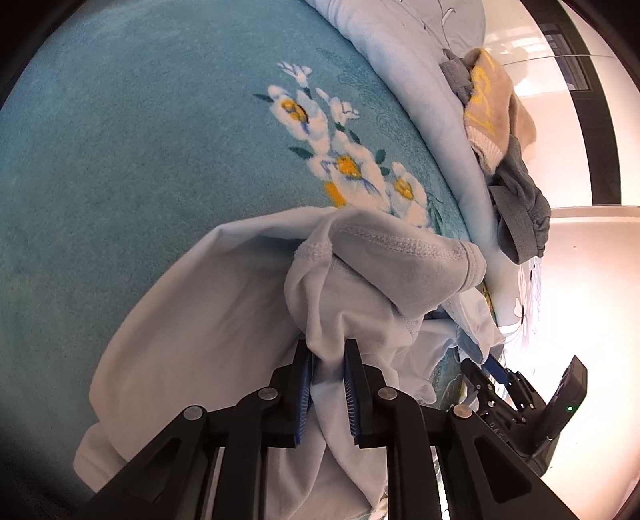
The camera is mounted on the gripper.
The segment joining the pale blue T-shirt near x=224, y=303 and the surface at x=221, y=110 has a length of 12.4 cm.
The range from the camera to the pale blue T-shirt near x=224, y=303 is 12.5 cm.
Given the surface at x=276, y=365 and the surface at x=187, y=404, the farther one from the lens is the surface at x=276, y=365.
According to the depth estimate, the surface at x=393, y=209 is 21.6 cm from the camera.
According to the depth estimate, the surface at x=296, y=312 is 11.6 cm from the camera.
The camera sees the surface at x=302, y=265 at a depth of 11.0 cm.
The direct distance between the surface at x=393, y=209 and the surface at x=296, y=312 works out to 15.1 cm.
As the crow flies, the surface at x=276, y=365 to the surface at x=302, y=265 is 6.9 cm.
